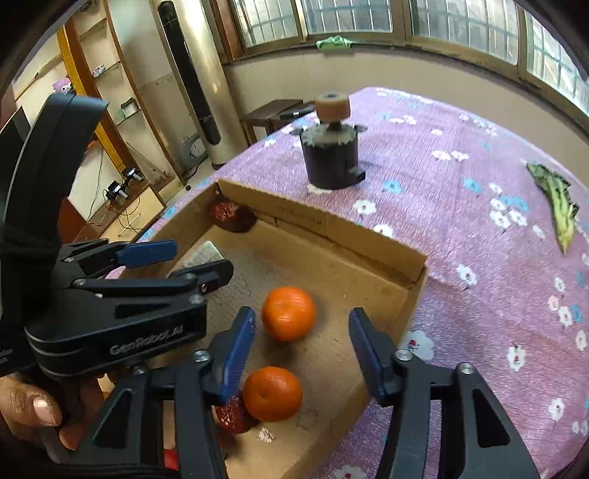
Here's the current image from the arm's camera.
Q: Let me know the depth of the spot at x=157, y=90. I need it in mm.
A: 1184
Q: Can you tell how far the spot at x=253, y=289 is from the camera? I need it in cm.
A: 16.9
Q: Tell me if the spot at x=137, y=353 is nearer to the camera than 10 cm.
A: yep
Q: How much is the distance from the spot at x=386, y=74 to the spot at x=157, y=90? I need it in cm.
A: 168.2
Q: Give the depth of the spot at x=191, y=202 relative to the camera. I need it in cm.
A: 19.7
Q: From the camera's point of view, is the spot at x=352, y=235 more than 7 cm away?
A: yep
